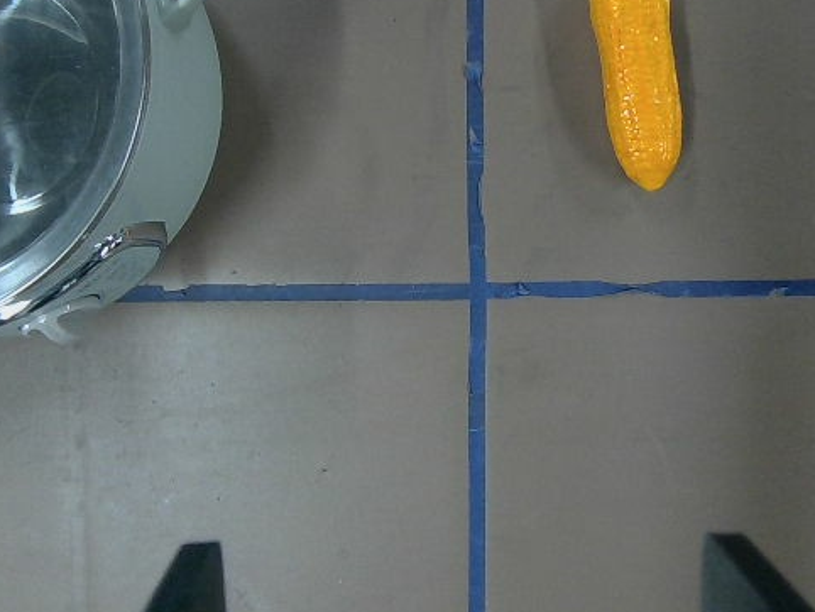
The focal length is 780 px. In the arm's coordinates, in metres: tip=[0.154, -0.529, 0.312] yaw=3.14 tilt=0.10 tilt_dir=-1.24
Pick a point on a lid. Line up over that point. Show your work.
Lid: pixel (48, 102)
Spot straight below the gripper: (439, 370)
Error right in the image: about -0.178 m
Error up in the image: about 0.139 m
Image right, in the arm's axes = (cos(yaw), sin(yaw)) = (cos(3.14), sin(3.14)) = (-1.000, 0.002)
Image up, in the arm's axes = (-sin(yaw), cos(yaw)) = (-0.002, -1.000)
Move = error right * image right + error up * image up = -0.178 * (-1.000, 0.002) + 0.139 * (-0.002, -1.000) = (0.178, -0.139) m
New position = tip + move = (0.154, -0.529) + (0.178, -0.139) = (0.332, -0.668) m
Distance to move = sqrt(0.178^2 + (-0.139)^2) = 0.226 m
Lined up to begin with (within 0.02 m)? 0.226 >= 0.02, so no
